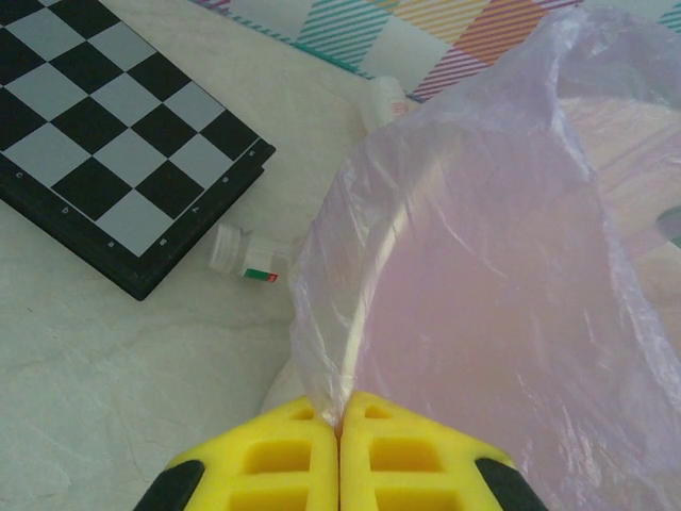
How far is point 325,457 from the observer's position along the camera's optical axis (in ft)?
0.210

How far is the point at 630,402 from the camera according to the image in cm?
19.2

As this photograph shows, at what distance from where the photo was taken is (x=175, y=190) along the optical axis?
0.344 metres

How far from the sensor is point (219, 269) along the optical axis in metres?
0.355

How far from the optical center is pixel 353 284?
0.090 metres

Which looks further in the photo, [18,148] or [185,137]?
[185,137]

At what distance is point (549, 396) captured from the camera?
0.193m

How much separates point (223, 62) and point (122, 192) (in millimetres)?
216

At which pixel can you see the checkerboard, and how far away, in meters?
[95,137], 0.330 meters

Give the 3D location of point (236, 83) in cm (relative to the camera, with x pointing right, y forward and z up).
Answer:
(-10.7, 45.6, 19.0)

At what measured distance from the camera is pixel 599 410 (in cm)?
19.3

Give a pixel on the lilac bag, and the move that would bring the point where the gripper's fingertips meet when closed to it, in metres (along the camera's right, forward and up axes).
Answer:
(480, 277), offset (0.061, 0.083, 0.027)

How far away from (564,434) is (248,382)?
24.6 centimetres

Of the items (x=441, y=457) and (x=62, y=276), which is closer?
(x=441, y=457)

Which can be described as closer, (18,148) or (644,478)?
(644,478)

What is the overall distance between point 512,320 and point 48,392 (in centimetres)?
31.3

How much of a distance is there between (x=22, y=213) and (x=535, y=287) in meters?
0.357

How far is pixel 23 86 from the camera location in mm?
319

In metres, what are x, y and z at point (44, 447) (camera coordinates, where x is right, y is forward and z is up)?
(-0.200, 0.285, -0.132)
